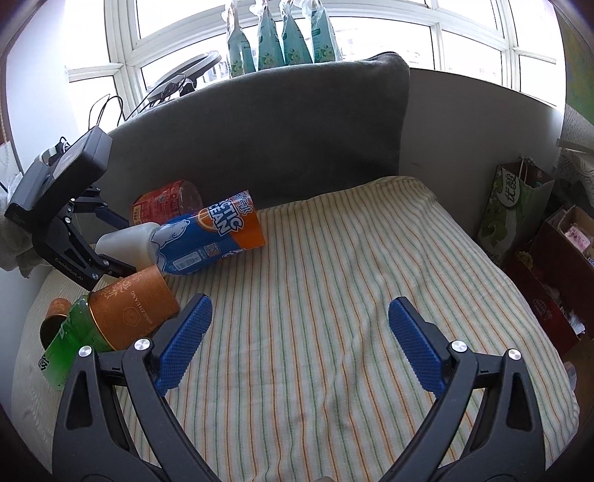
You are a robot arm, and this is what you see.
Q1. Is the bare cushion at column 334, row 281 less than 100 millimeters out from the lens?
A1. no

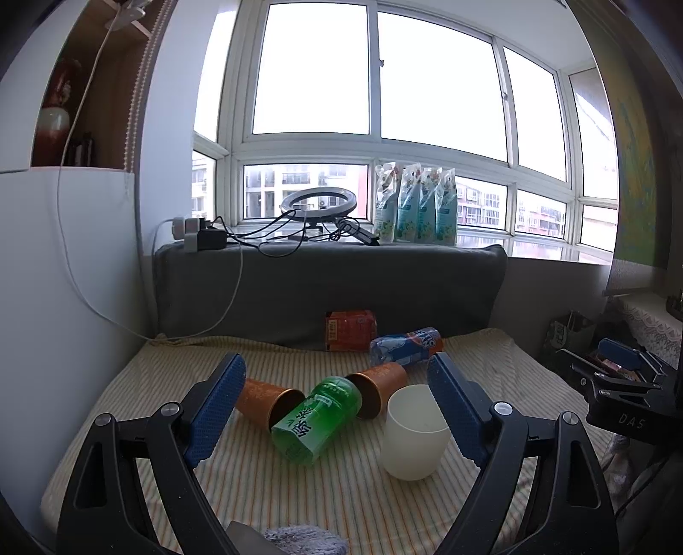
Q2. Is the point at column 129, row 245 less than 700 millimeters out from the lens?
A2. yes

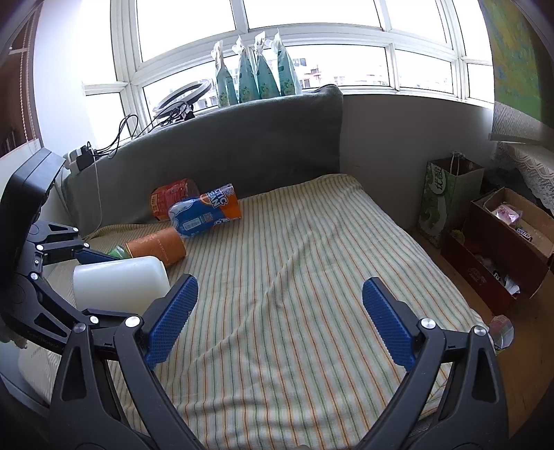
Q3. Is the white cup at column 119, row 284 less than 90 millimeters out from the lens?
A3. no

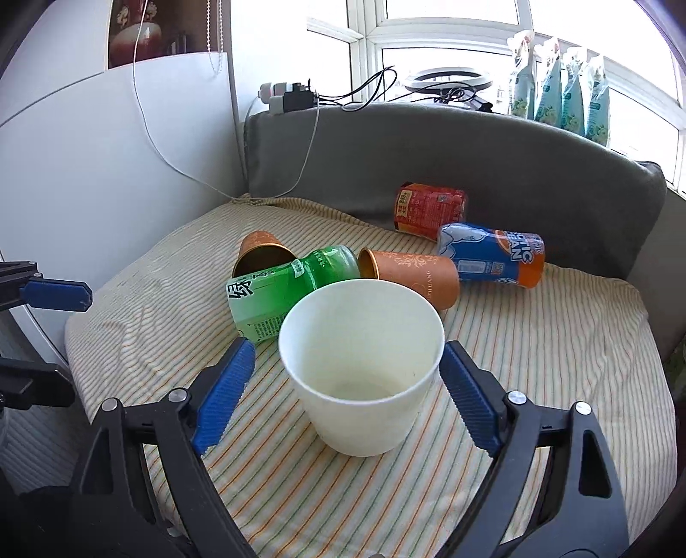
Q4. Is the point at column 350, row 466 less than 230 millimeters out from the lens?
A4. yes

